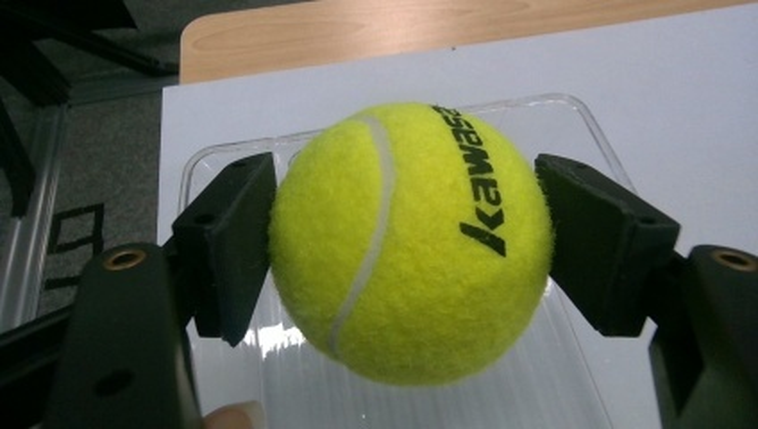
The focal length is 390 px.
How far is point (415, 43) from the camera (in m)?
0.31
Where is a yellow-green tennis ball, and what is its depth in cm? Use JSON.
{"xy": [412, 231], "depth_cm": 6.0}
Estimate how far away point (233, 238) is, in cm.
7.4
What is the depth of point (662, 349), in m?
0.07
